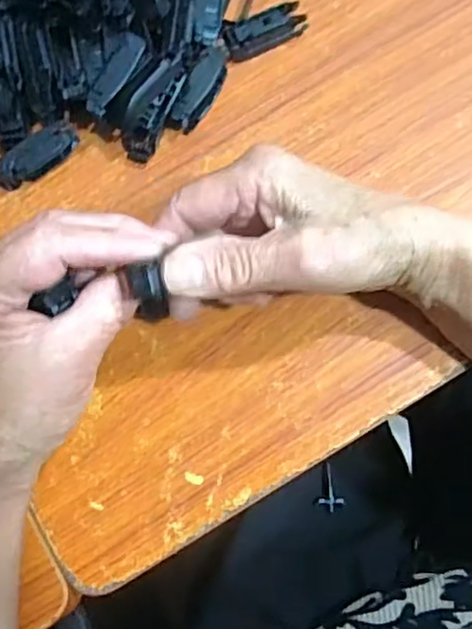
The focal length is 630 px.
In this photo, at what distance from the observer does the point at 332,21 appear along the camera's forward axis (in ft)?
1.230

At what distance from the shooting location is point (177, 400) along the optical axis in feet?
1.095

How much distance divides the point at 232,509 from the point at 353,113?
0.754 ft

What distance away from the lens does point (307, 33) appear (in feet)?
1.227

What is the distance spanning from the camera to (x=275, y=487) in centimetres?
32.1

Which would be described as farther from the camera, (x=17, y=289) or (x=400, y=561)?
(x=400, y=561)

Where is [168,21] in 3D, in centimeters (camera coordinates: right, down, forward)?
(-3.9, -16.9, 36.4)

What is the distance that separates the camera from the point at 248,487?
1.053ft

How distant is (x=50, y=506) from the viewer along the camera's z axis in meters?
0.324

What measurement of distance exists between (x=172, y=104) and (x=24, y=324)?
16.5 centimetres

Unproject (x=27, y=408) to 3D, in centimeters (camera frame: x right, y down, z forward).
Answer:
(-8.6, 3.9, 25.7)

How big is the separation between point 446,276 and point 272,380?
0.103m

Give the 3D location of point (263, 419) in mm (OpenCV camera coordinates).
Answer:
(14, 55, 328)

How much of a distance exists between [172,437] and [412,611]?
159 mm

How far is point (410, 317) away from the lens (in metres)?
0.334

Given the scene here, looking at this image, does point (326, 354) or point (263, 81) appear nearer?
point (326, 354)

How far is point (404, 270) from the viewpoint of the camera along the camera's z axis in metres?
0.282

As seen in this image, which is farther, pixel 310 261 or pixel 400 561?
pixel 400 561

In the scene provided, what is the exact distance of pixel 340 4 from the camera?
37.8cm

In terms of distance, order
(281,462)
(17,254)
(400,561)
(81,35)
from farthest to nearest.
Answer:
(400,561), (81,35), (281,462), (17,254)

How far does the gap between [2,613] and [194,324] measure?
6.59 inches

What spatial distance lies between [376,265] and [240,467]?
0.126 m

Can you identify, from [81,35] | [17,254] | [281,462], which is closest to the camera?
[17,254]
